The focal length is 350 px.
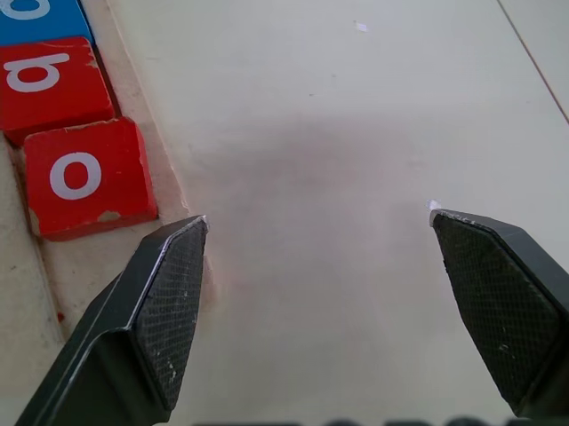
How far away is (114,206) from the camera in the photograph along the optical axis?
3.91 inches

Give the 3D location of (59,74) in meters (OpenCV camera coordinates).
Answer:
(-0.071, -0.044, 0.111)

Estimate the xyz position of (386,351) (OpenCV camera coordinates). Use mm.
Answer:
(32, 42, 106)

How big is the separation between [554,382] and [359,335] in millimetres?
54

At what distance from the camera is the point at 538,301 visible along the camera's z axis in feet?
0.20

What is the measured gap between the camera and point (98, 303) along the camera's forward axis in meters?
0.06

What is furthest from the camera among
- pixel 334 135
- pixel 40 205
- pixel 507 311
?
pixel 334 135

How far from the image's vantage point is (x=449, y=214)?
9.4 centimetres

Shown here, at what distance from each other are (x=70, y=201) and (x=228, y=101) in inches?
2.66

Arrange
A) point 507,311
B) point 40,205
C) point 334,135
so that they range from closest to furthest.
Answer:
point 507,311
point 40,205
point 334,135

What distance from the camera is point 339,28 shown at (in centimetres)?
16.3

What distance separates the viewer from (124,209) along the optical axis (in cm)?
10.0

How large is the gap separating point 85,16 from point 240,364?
0.445 feet

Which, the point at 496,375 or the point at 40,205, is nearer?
the point at 496,375

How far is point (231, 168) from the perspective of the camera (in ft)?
0.41

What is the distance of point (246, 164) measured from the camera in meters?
0.13

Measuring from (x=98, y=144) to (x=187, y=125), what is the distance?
32 millimetres

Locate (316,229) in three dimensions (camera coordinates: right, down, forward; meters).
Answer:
(0.013, 0.006, 0.122)

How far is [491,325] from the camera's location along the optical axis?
0.07m

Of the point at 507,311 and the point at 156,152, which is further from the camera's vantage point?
the point at 156,152

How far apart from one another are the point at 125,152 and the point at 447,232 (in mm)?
96

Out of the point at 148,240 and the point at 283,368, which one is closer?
the point at 148,240

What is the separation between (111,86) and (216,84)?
0.124 ft
